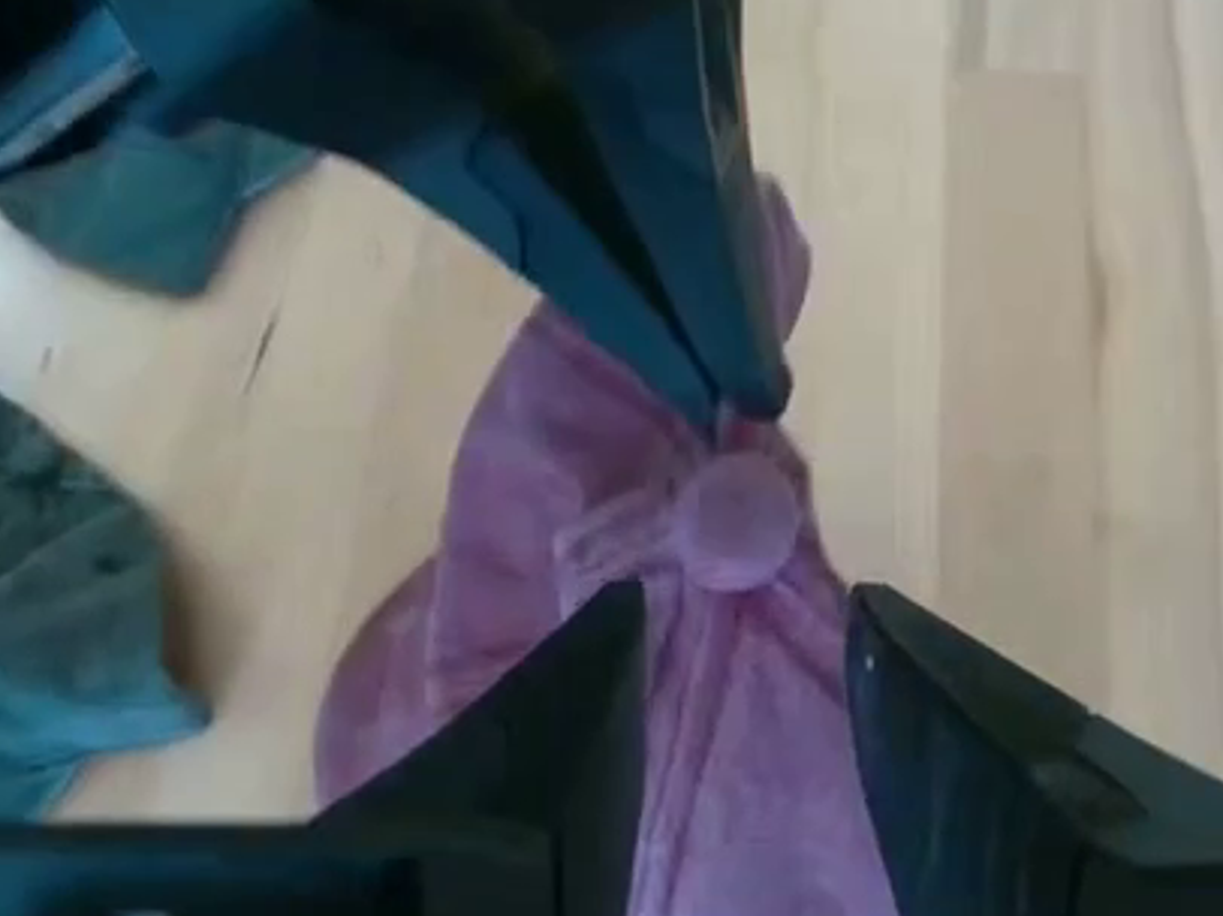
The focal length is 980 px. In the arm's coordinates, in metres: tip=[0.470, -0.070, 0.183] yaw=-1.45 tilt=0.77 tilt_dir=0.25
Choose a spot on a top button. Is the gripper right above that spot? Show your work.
Top button: pixel (736, 519)
Spot straight below the gripper: (770, 796)
Error right in the picture ~ -0.002 m
Error up in the picture ~ 0.019 m
Picture right, in the arm's axes = (cos(yaw), sin(yaw)) = (cos(-1.45), sin(-1.45)) = (0.121, -0.993)
Picture up, in the arm's axes = (-sin(yaw), cos(yaw)) = (0.993, 0.121)
Move = error right * picture right + error up * picture up = -0.002 * (0.121, -0.993) + 0.019 * (0.993, 0.121) = (0.019, 0.004) m
Target = tip + move = (0.470, -0.070) + (0.019, 0.004) = (0.489, -0.066) m
Length of the move = sqrt(0.019**2 + 0.004**2) = 0.019 m
Lined up (within 0.02 m)? 0.019 < 0.02, so yes
